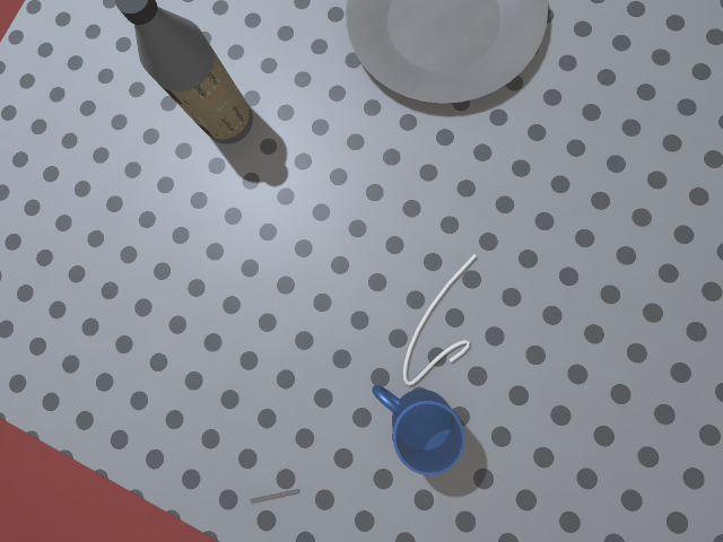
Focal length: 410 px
(1) What distance separates the spot at pixel (450, 54) from the bottle @ (189, 70)? No need to be exact.
Solution: 333 millimetres
(2) Can you tell how far the spot at pixel (478, 45) is from the camera? No need to be exact.
Solution: 542 millimetres
(3) checking depth order, the spot at pixel (450, 54) or the bottle @ (189, 70) nearer the camera?
Solution: the bottle @ (189, 70)
(4) Looking at this photo, what's the depth of the mug @ (424, 430)? No need to be exact.
Solution: 484 millimetres
(5) Tell me how far into the scene the spot at pixel (219, 449) sits, measured from the camera. No need to be exact.
Solution: 501 millimetres
(6) Can you estimate how far the spot at pixel (485, 191) is from the mug @ (424, 430)? No need to be exact.
Solution: 306 millimetres
